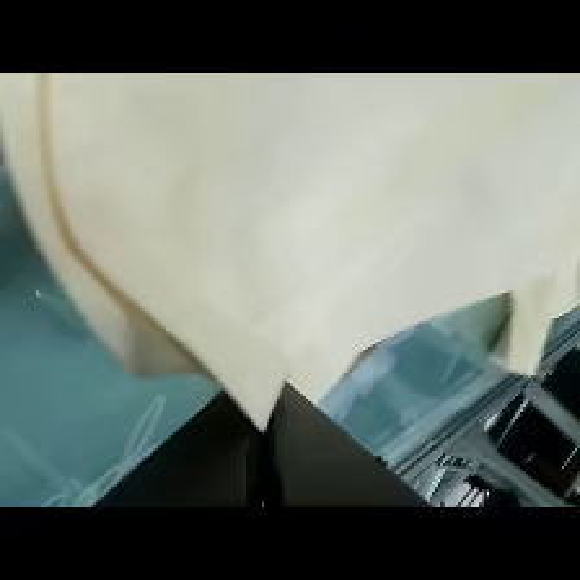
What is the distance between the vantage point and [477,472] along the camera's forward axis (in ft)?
1.941

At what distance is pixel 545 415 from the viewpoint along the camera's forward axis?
0.756m

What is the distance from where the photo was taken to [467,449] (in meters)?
0.588

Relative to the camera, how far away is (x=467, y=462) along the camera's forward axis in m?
0.594

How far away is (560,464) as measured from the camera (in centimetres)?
75.5
